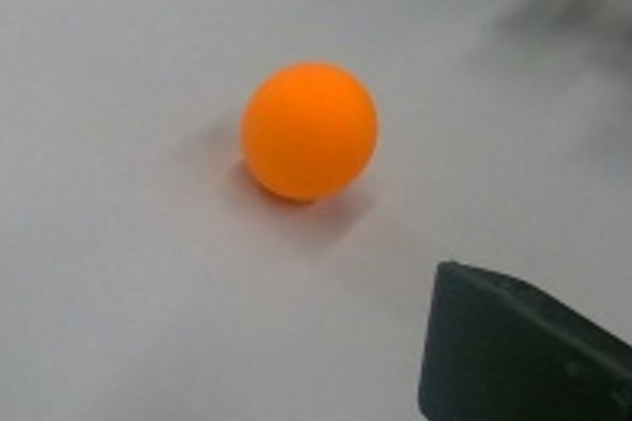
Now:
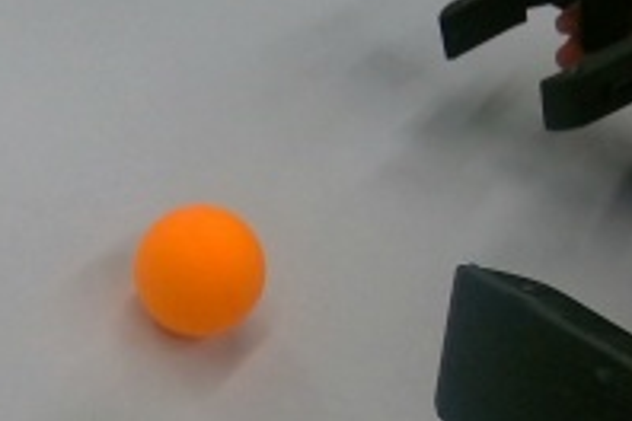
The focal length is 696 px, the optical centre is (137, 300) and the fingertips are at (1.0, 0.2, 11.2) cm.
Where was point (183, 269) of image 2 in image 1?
[293, 132]
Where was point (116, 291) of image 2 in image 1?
[221, 159]
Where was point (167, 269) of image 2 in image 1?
[276, 132]
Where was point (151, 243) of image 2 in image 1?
[259, 105]
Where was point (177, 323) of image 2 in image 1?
[285, 188]
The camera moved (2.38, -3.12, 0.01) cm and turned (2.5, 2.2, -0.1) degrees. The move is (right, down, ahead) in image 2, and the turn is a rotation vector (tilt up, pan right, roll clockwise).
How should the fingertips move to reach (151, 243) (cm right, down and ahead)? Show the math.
Same point in image 1: (259, 105)
Lens distortion: small
Without the rotation = (259, 105) rotated by (-2.5, -2.2, 0.1) degrees = (231, 139)
Shift in y = 139 - 243 = -104 px
Pixels from centre = 139 - 300 = -161 px
Depth = (focal length · move down - pixels from centre · move ahead) / shift = (696 · (-3.12) - (-161) · 0.01) / (-104) = (-2171.52 - (-1.61)) / (-104) = -2169.91 / (-104) = 20.9 cm
Right of the camera = (x - centre x) · depth / focal length = (151 - 137) · 20.9 / 696 = 0.4 cm
Down from the camera = (y - centre y) · depth / focal length = (243 - 300) · 20.9 / 696 = -1.7 cm
Offset = (right, down, depth) - fingertips = (0.4, -1.7, 20.9) - (1.0, 0.2, 11.2) = (-0.6, -1.9, 9.7) cm
Between the fingers? no
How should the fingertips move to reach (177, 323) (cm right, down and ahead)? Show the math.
Same point in image 1: (285, 188)
Lens distortion: small
Without the rotation = (285, 188) rotated by (-2.5, -2.2, 0.1) degrees = (257, 220)
Shift in y = 220 - 323 = -103 px
Pixels from centre = 220 - 300 = -80 px
Depth = (focal length · move down - pixels from centre · move ahead) / shift = (696 · (-3.12) - (-80) · 0.01) / (-103) = (-2171.52 - (-0.8)) / (-103) = -2170.72 / (-103) = 21.1 cm
Right of the camera = (x - centre x) · depth / focal length = (177 - 137) · 21.1 / 696 = 1.2 cm
Down from the camera = (y - centre y) · depth / focal length = (323 - 300) · 21.1 / 696 = 0.7 cm
Offset = (right, down, depth) - fingertips = (1.2, 0.7, 21.1) - (1.0, 0.2, 11.2) = (0.2, 0.5, 9.9) cm
Between the fingers? no
